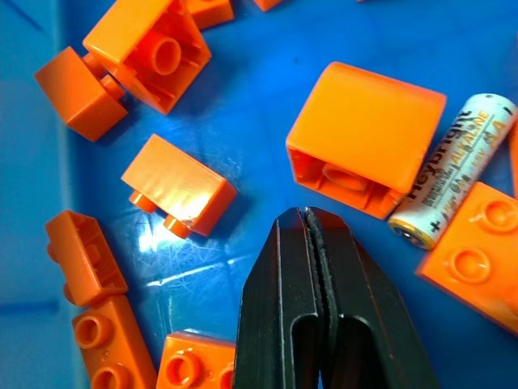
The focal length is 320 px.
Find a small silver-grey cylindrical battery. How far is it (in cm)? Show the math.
Position in the image: (453, 179)
Opposite edges: (407, 238), (501, 96)
Span in the image = √((501 - 407)² + (238 - 96)²) = 170 px
True span ≈ 5.4 cm
Depth = focal length × true span / span in the image = 320 × 5.4 / 170 = 10.2 cm
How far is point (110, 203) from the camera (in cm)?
12.1
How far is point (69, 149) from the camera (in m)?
0.127
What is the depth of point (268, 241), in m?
0.084
